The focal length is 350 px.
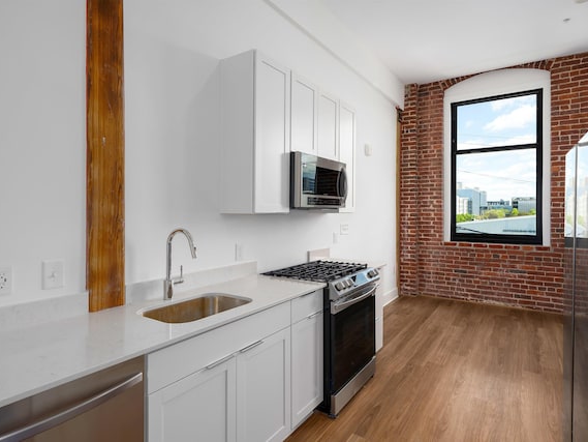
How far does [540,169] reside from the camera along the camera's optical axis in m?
4.73

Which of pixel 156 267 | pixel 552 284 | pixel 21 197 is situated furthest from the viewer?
pixel 552 284

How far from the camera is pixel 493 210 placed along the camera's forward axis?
512 cm

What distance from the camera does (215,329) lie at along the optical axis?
159cm

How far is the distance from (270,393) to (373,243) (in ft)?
10.5

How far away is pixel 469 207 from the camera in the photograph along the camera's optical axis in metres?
5.29

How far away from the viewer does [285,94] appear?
254cm

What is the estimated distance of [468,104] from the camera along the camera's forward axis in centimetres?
529

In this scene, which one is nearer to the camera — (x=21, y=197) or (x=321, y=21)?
(x=21, y=197)

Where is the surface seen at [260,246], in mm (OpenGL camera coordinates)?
(-264, -208, -2863)

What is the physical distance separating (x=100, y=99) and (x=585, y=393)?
8.26 feet

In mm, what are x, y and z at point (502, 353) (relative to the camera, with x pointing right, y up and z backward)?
(2024, -1281, -3359)

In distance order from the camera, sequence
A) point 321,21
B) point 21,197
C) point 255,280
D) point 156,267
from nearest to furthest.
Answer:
point 21,197, point 156,267, point 255,280, point 321,21

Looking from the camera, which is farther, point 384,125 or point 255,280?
point 384,125

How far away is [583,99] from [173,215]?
516cm

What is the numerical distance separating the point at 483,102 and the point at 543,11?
1.65m

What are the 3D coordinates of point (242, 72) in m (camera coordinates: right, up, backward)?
(-0.34, 0.98, -2.36)

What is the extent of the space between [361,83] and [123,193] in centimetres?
342

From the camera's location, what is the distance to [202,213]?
238 cm

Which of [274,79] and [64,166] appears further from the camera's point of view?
[274,79]

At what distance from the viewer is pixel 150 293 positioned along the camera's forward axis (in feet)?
6.76

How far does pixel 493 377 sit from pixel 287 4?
3.58 meters

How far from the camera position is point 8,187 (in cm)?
152
